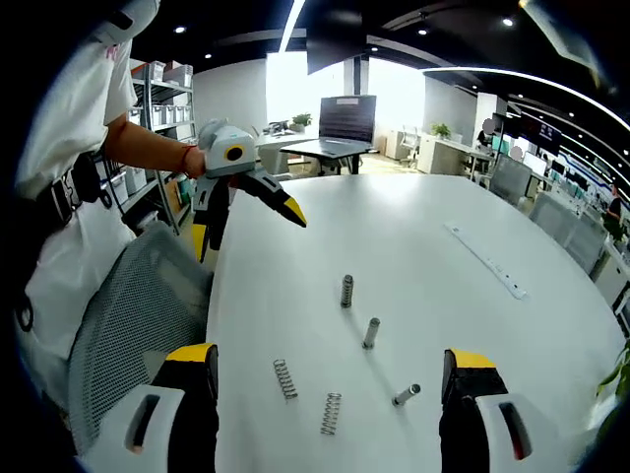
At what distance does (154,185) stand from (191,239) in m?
0.684

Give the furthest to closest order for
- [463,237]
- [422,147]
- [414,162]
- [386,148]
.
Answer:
[386,148], [414,162], [422,147], [463,237]

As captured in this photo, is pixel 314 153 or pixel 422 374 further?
pixel 314 153

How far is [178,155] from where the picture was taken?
266 mm

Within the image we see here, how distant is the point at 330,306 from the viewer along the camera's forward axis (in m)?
0.310

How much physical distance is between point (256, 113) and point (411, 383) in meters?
4.382

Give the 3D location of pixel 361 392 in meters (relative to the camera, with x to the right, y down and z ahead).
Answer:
(0.043, 0.168, 0.204)

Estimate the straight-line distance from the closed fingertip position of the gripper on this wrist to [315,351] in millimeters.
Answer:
144

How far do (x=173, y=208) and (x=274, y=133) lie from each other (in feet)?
5.853

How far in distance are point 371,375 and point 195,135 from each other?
365.0 centimetres

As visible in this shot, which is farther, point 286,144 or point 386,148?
point 386,148

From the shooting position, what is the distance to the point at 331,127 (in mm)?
905

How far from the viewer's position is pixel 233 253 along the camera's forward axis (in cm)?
41.1

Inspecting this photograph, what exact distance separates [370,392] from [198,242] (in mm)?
276

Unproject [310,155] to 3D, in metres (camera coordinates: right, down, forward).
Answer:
(-0.058, -0.375, 0.753)

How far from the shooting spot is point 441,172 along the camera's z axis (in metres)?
3.270

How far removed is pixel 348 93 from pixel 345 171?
2.367 metres

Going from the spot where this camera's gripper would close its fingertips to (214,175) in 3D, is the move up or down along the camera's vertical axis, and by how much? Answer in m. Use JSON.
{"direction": "up", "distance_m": 0.169}

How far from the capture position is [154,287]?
9.32 inches

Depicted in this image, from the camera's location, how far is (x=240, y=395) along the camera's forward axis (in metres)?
0.194

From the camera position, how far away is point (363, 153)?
77.0 centimetres

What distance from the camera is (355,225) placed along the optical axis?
0.497 meters

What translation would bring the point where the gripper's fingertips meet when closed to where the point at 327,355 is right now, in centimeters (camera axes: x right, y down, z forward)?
(-0.1, 7.3, 12.2)

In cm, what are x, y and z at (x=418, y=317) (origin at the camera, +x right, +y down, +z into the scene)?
(14.4, 10.2, 28.7)

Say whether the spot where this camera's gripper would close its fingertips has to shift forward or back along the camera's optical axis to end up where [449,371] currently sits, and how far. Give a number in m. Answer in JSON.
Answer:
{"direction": "back", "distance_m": 0.049}

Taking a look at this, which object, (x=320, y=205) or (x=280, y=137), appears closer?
(x=320, y=205)

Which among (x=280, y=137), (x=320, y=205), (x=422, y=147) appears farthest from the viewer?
(x=422, y=147)
